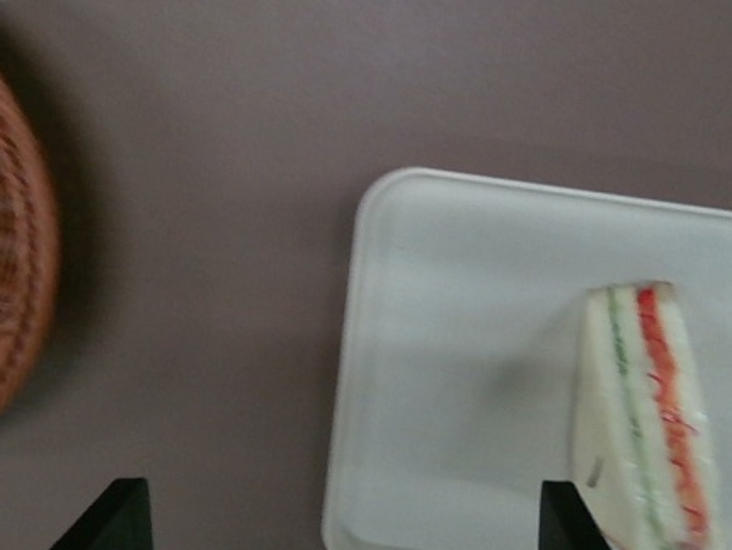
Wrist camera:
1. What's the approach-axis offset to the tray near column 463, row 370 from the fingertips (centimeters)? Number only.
23
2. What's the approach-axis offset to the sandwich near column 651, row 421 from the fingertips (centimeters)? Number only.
16
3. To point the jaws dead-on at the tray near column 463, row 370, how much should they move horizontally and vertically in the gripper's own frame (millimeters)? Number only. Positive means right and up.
52, -42
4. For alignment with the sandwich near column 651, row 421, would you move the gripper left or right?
right
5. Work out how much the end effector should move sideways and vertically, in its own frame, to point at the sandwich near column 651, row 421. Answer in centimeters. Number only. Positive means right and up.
14, -5
